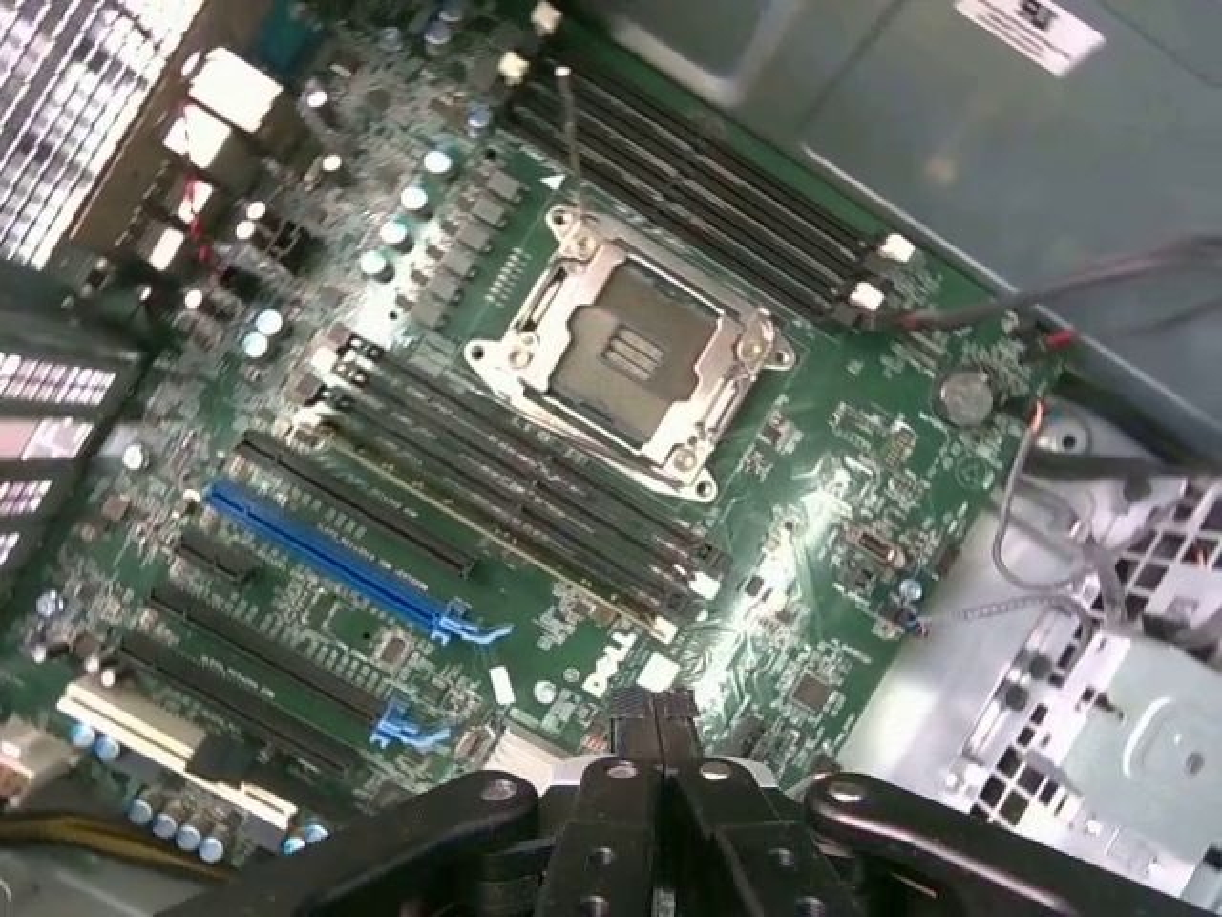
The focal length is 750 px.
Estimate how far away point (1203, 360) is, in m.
0.250
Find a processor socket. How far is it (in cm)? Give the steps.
Location: (631, 354)
Endpoints: (529, 295), (734, 414)
Apparent size = √((734 − 529)² + (414 − 295)²) = 237 px
Physical size ≈ 8.3 cm
Depth = focal length × physical size / apparent size = 750 × 8.3 / 237 = 26.3 cm
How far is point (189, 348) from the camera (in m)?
0.260
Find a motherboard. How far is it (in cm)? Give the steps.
Location: (545, 434)
Endpoints: (174, 319), (862, 709)
Apparent size = √((862 − 174)² + (709 − 319)²) = 791 px
Physical size ≈ 28.4 cm
Depth = focal length × physical size / apparent size = 750 × 28.4 / 791 = 26.9 cm
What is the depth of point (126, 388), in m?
0.255
